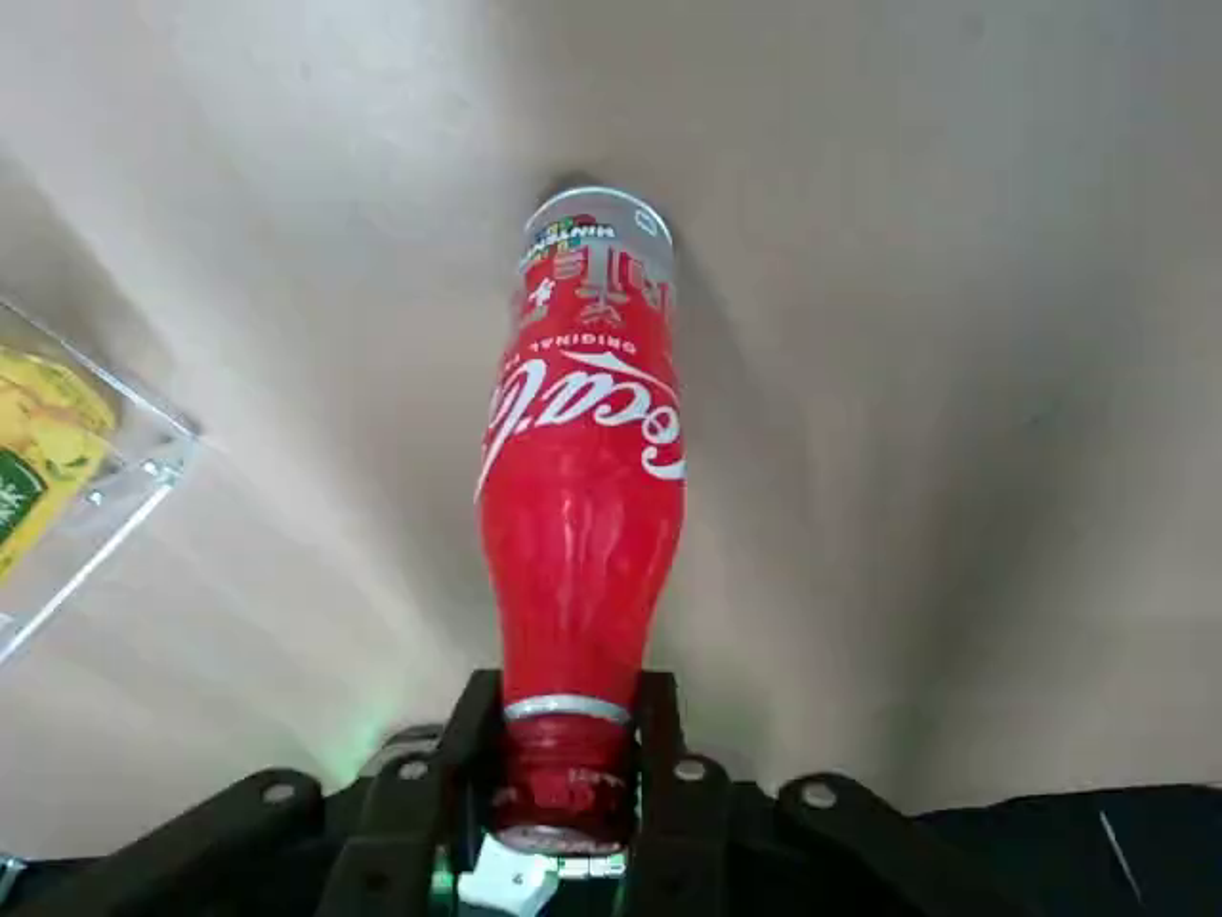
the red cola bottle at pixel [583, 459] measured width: 0.046 m.
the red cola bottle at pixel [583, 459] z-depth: 0.159 m.
